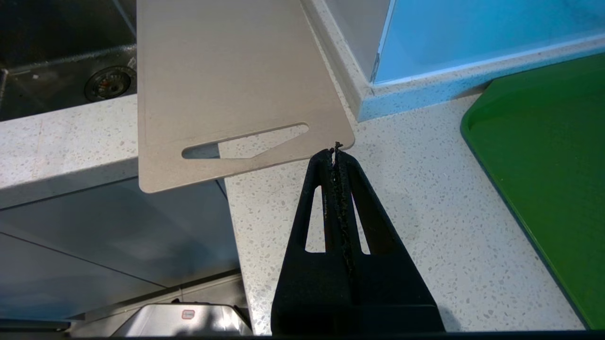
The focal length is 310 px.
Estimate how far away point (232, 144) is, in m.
0.361
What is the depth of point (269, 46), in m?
0.427
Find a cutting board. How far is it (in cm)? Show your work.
Pixel: (236, 81)
Edges: (138, 96), (336, 93)
Apparent size = sqrt((336 - 138)**2 + (96 - 93)**2) = 198 px
True size ~ 25.4 cm
Distance = focal length * true size / apparent size = 310 * 25.4 / 198 = 39.8 cm
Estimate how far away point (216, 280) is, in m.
1.152
